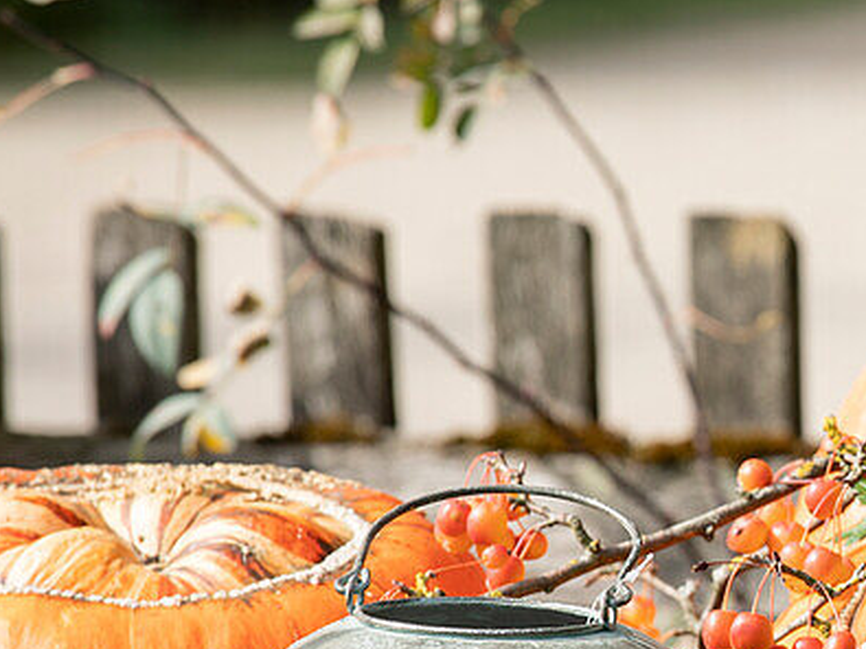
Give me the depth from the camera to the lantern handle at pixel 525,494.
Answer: 130 cm
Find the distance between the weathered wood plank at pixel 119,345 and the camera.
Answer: 207 cm
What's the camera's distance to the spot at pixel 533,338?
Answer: 202 cm
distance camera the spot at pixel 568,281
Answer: 201 cm
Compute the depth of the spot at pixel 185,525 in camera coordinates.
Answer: 146 cm
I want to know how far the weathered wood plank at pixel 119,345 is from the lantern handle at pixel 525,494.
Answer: 85 cm
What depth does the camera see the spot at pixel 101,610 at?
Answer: 138 cm
